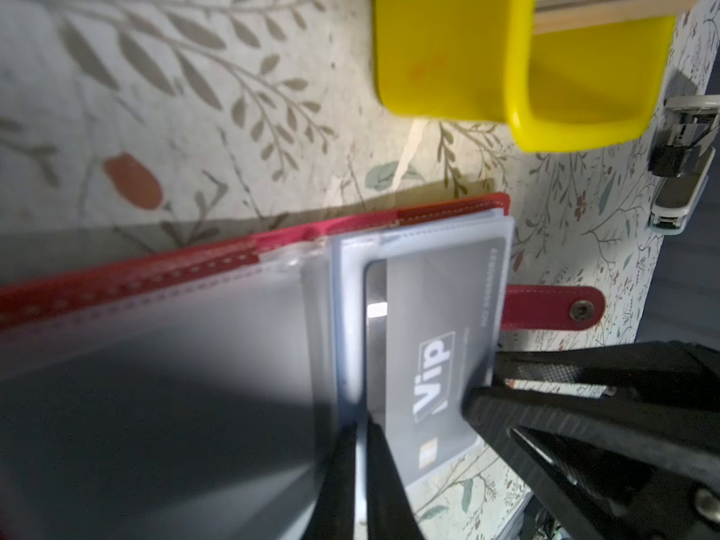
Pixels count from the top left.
Question: What's the depth of the point at <353, 311> in this frame?
Answer: 7.3 cm

Question: How far is the point at <473, 324> beyond the point at <255, 523> as seen from the camera?
Answer: 2.5 cm

Question: Estimate the distance from the camera to the point at <347, 36>.
Answer: 7.0 cm

Question: depth from camera for the point at <404, 358>
Answer: 8.6 cm

